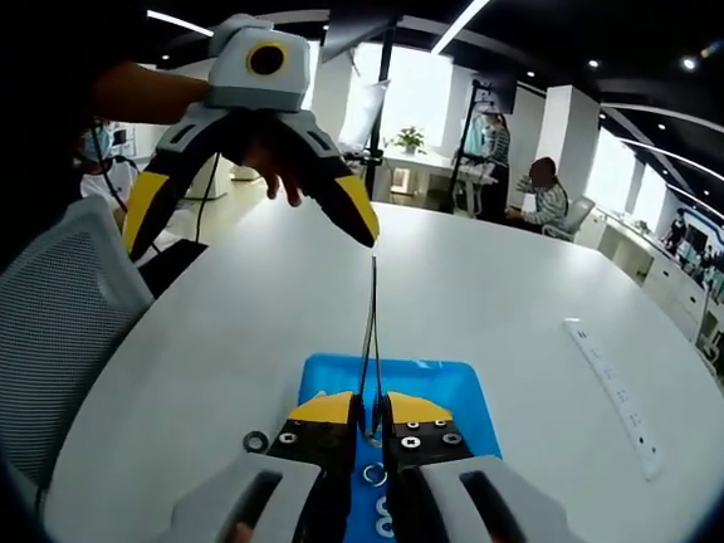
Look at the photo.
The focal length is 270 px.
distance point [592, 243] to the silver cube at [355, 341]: silver cube not found
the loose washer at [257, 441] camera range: 15.3 cm
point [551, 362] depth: 24.7 cm
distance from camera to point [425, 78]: 321.5 cm
